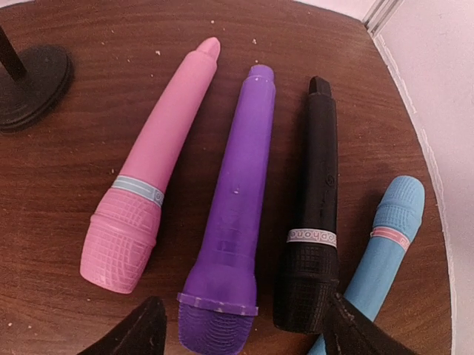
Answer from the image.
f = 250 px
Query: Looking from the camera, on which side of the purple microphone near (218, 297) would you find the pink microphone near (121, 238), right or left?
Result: left
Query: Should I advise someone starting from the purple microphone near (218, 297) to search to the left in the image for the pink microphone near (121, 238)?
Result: yes
